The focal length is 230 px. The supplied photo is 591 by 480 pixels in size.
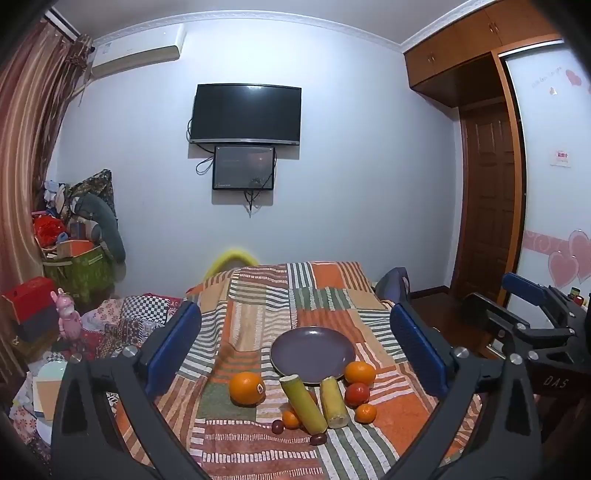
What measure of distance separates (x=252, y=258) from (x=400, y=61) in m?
2.253

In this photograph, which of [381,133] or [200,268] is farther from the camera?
[381,133]

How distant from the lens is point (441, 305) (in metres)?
1.835

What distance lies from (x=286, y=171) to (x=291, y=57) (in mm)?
948

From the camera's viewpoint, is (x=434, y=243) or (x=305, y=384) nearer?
(x=305, y=384)

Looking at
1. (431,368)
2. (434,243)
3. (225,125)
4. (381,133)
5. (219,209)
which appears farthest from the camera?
(434,243)

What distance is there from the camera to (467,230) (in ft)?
5.864

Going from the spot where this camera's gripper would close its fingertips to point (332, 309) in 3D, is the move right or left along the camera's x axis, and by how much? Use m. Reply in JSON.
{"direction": "right", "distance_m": 0.117}

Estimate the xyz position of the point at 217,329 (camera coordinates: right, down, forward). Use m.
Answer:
(-0.199, 0.229, 0.514)

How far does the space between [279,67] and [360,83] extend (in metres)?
0.666

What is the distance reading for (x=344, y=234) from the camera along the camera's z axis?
168.5 centimetres

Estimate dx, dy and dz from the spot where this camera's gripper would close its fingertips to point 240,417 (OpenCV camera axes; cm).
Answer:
(-9.5, 26.7, 15.6)

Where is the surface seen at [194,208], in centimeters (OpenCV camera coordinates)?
(-68.2, -20.2, 140.9)

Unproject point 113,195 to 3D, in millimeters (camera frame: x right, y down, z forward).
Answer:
(-1328, -309, 1231)

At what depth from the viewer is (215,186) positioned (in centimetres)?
134.2

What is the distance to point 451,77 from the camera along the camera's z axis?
1168 millimetres

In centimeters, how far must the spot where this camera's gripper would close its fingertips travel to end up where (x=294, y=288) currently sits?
67.1

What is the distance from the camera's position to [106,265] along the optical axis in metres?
1.185

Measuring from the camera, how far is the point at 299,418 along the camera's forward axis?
0.277m

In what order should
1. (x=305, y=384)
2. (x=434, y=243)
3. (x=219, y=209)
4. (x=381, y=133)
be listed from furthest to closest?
(x=434, y=243) > (x=381, y=133) > (x=219, y=209) > (x=305, y=384)

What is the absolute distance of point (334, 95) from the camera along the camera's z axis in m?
1.469

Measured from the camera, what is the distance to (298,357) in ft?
1.528

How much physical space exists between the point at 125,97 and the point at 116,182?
684 mm

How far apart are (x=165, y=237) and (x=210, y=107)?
3.068 feet

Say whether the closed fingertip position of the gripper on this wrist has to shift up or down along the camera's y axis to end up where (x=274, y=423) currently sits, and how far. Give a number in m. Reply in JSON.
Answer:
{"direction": "down", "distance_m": 0.261}

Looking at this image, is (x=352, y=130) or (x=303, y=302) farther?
(x=352, y=130)

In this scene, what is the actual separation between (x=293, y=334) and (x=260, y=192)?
3.695 feet
